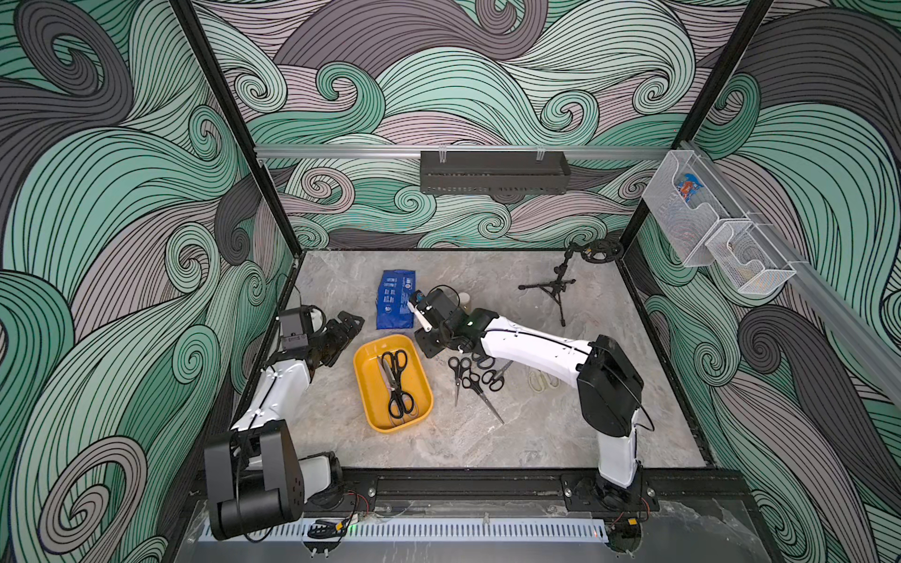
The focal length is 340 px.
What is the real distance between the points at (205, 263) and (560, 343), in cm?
80.9
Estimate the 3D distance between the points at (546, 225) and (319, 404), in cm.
91.6
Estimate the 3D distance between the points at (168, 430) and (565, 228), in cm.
122.5
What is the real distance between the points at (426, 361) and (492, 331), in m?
0.411
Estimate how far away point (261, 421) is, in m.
0.449
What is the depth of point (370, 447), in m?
0.814
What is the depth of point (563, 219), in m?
1.185
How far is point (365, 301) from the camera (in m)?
1.093
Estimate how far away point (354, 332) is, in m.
0.792
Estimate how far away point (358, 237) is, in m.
1.248
